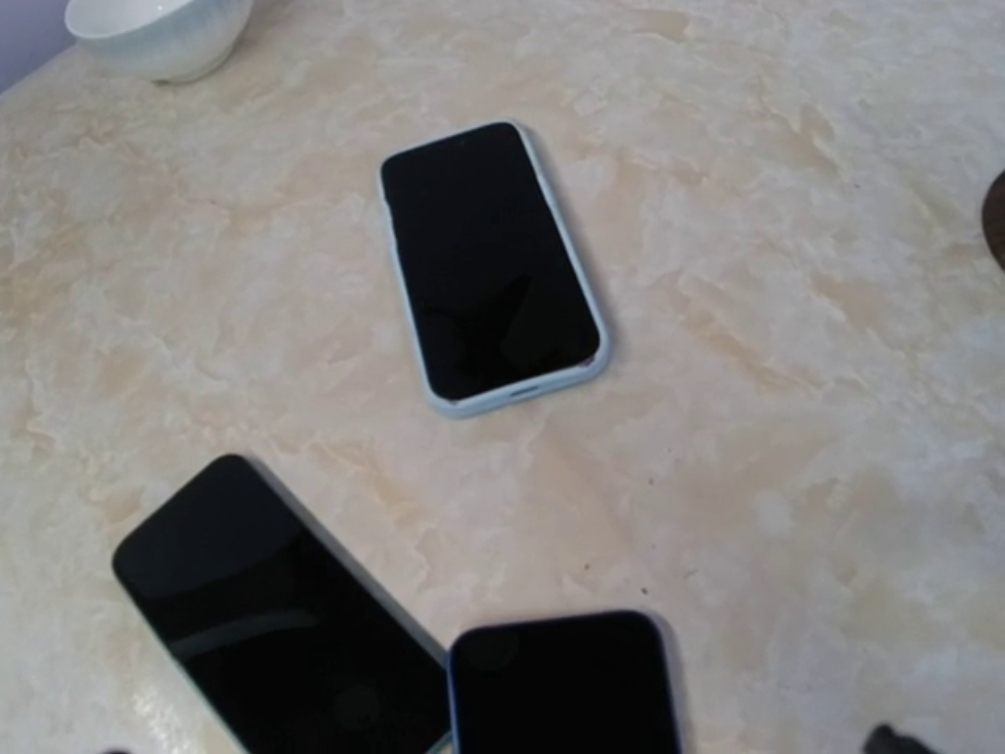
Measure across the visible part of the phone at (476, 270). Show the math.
True span: about 7.5 cm
Endpoints: (403, 293), (571, 241)
Span in the image = sqrt((571 - 403)^2 + (293 - 241)^2) = 176 px
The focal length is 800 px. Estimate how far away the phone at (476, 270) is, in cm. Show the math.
Depth = focal length * true span / span in the image = 800 * 7.5 / 176 = 34.1 cm
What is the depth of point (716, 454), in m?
0.289
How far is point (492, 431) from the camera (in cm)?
31.0
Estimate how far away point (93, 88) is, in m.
0.492
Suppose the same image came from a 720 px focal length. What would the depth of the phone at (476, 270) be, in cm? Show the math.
Depth = focal length * true span / span in the image = 720 * 7.5 / 176 = 30.7 cm
